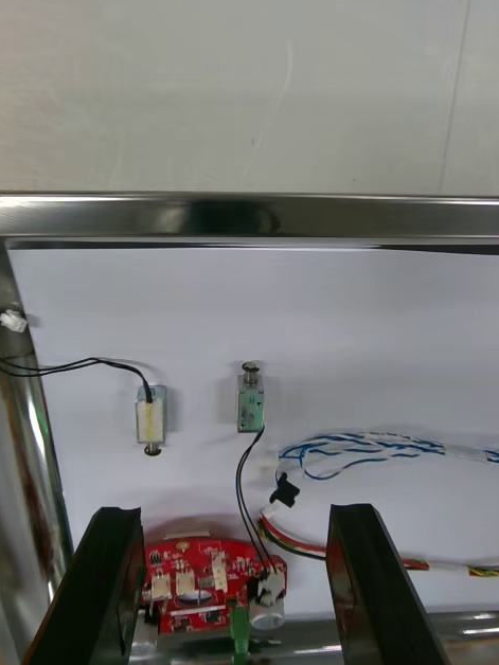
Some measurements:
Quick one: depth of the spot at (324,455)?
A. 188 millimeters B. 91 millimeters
A

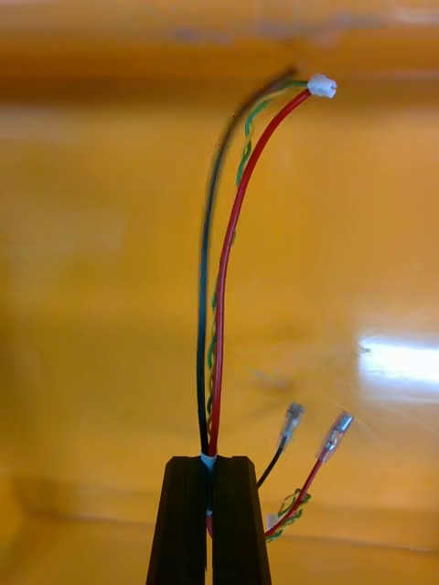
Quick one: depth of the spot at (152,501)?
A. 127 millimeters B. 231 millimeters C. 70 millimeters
B

